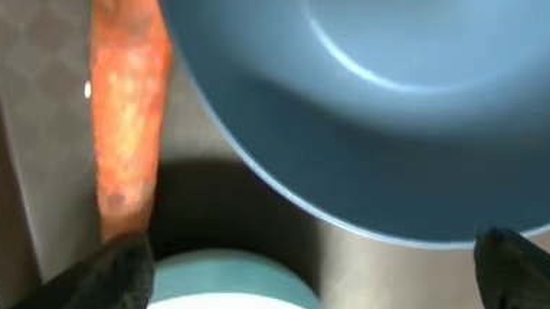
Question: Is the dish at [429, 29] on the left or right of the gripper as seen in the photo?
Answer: Right.

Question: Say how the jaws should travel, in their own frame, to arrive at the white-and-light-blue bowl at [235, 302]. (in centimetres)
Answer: 2.6 cm to the left, 5.9 cm down and 3.5 cm forward.

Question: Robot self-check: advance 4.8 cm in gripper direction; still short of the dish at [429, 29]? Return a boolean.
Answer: True

